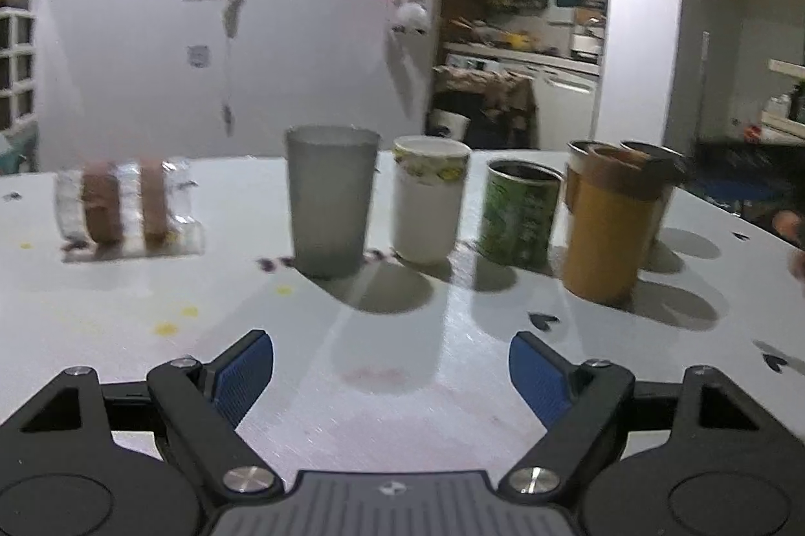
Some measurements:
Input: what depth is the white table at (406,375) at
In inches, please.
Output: 11.1 inches.
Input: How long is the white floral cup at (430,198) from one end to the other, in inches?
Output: 4.4 inches.
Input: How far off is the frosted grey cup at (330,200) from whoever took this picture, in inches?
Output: 14.2 inches.
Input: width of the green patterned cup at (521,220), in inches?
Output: 2.6 inches.
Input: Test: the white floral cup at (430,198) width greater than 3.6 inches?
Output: No.
